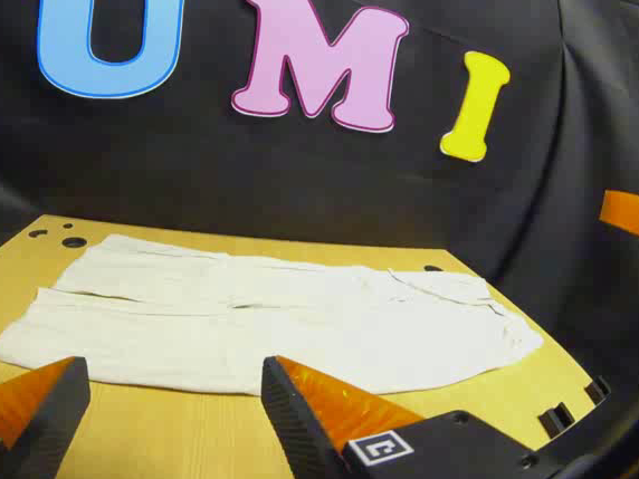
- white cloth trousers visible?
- Yes.
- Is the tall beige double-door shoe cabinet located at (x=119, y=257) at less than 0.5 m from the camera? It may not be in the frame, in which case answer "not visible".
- not visible
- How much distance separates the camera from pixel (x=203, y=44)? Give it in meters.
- 0.533 m from the camera.
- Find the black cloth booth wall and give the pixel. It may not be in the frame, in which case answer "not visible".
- (x=182, y=164)
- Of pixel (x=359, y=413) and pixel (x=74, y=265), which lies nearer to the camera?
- Going with pixel (x=359, y=413).
